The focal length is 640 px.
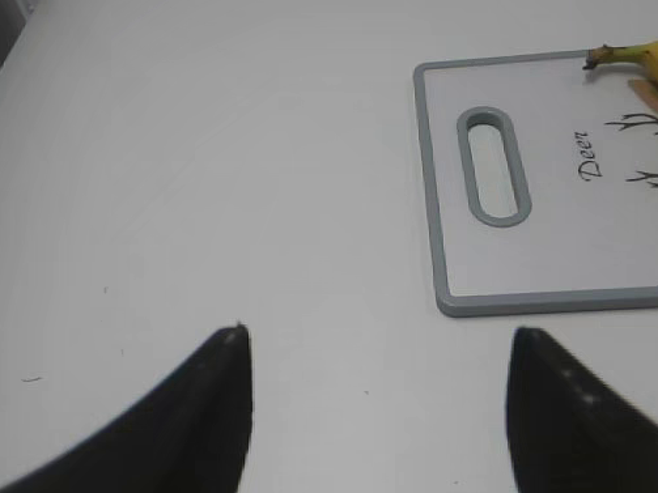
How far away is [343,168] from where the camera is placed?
465 mm

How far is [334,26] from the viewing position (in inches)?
22.34

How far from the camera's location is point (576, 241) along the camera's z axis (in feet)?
1.297

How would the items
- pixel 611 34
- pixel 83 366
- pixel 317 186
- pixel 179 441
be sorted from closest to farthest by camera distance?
1. pixel 179 441
2. pixel 83 366
3. pixel 317 186
4. pixel 611 34

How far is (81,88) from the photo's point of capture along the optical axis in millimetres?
562

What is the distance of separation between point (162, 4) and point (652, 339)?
0.521 m

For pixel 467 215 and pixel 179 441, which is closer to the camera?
pixel 179 441

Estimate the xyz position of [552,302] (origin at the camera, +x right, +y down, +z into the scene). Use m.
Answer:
(0.131, 0.033, 0.373)

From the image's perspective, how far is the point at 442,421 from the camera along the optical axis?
348 millimetres

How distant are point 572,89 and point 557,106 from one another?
0.073ft

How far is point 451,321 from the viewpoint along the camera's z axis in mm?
381

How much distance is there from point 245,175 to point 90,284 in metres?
0.127

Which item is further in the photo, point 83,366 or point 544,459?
point 83,366

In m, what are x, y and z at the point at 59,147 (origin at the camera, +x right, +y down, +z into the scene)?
(-0.212, -0.079, 0.519)

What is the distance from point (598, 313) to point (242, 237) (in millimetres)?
231

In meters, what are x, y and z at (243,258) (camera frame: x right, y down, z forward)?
(-0.056, 0.008, 0.430)

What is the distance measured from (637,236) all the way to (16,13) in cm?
64.8

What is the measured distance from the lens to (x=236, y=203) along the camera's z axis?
1.506 feet

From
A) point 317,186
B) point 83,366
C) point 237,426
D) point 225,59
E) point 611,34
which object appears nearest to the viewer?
point 237,426

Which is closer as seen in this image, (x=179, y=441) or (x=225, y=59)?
(x=179, y=441)

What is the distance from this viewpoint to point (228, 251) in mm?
435

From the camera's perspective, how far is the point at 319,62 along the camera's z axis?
541 millimetres

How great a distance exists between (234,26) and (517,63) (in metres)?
0.259
